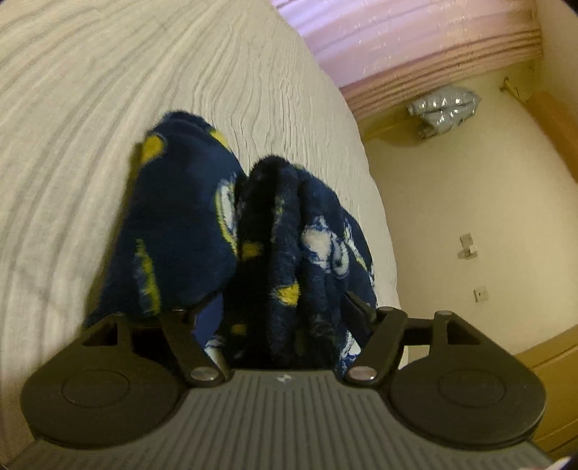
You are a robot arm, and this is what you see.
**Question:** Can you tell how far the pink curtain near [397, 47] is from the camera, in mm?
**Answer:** 1532

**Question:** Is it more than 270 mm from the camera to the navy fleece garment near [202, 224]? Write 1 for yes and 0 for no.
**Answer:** 0

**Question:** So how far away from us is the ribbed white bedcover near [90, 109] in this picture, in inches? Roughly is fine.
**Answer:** 6

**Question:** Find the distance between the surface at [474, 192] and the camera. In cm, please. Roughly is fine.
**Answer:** 165

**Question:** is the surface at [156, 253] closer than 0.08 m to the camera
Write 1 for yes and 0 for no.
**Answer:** 0

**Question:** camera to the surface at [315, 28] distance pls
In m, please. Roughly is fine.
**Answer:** 1.45

